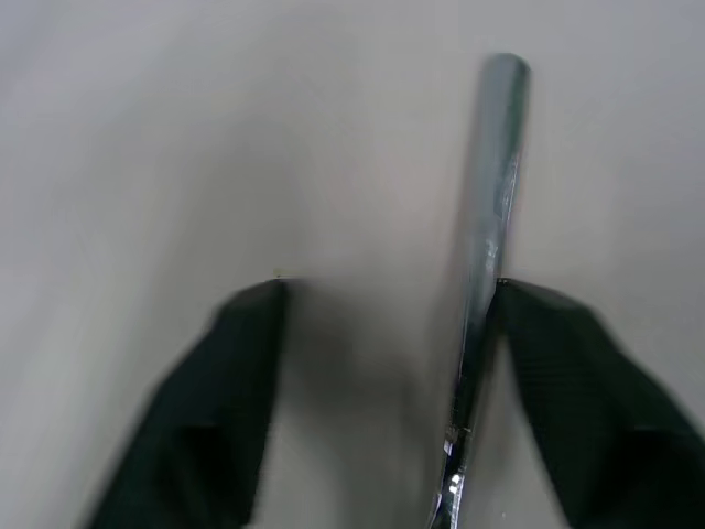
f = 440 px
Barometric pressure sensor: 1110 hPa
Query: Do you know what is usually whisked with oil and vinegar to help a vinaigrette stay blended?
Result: Mustard
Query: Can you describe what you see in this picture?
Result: A slim, shiny metal piece with a rounded end, like a utensil handle, lies on a plain pale surface between two dark gripper fingers, close to the right one.
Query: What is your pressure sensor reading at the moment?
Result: 1110 hPa
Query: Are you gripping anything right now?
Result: No, your fingers look open
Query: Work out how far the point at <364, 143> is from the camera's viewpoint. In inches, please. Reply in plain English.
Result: The camera is 4.4 inches from the point at <364, 143>.
